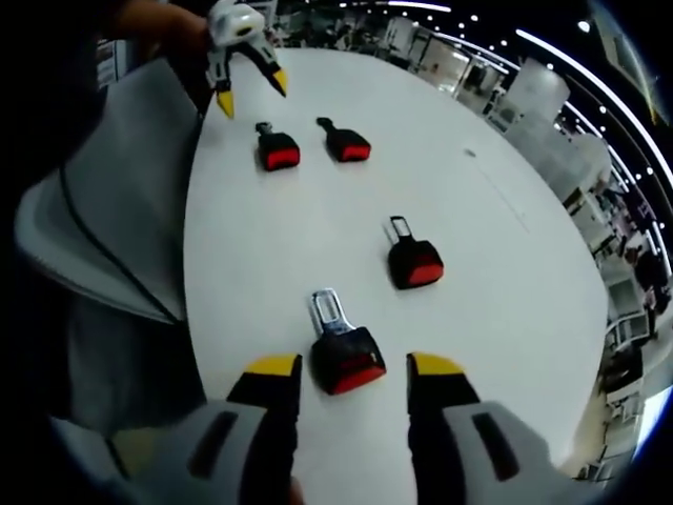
The spot at (300, 223) vs the spot at (258, 377): is the first one nearer the camera?

nope

From this vantage point, how far off is the spot at (393, 71)? Answer in a sentence.

Along the camera's viewing axis, the spot at (393, 71) is 95.2 cm out.

Which one is more in the foreground, the spot at (396, 142) or the spot at (232, 158)? Answer in a sentence.

The spot at (396, 142) and the spot at (232, 158) differ in depth, and the closer of them is the spot at (232, 158).

Give me the range from the camera to the spot at (361, 404). Tell me briefly.

The scene depth at the spot at (361, 404) is 15.4 cm.

How far does the camera sit from the spot at (441, 101)? Answer in a sentence.

The z-distance from the camera to the spot at (441, 101) is 73.3 cm.

how far is it the spot at (441, 101) to the spot at (232, 158)
Reply in plain English.

Straight-line distance, the spot at (441, 101) to the spot at (232, 158): 92.8 cm.

